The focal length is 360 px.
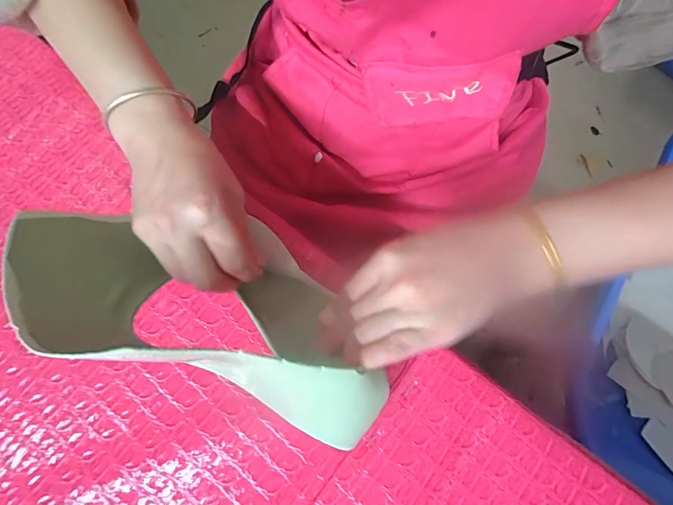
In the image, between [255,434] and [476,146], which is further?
[476,146]

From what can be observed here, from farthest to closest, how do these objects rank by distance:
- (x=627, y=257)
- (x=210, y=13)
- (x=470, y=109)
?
(x=210, y=13)
(x=470, y=109)
(x=627, y=257)

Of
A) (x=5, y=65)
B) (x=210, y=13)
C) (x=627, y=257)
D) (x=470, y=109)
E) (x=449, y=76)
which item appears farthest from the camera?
(x=210, y=13)

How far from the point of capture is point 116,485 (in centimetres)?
24.0

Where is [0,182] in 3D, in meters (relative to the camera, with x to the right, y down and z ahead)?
(-0.261, -0.055, 0.276)

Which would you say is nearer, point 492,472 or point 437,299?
point 437,299

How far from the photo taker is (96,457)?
9.59 inches

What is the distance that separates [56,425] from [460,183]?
0.40 m

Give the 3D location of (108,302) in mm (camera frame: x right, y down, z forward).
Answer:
(-132, 28, 209)

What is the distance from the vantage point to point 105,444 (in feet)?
0.81

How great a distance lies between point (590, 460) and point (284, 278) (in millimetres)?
239

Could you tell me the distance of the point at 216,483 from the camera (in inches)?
9.64

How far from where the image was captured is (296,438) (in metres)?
0.25

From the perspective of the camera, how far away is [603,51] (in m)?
0.26

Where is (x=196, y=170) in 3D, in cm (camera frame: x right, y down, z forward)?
(-7.8, -4.6, 19.9)

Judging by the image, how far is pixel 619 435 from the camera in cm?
55.1

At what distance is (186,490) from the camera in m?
0.24

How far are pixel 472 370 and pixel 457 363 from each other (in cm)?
1.0

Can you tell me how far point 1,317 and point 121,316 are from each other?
126mm

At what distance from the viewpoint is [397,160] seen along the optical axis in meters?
0.37

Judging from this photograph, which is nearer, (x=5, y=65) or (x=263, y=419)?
(x=263, y=419)

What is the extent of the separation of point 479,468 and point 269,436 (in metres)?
0.14

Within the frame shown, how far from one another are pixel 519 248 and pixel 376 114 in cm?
14.6
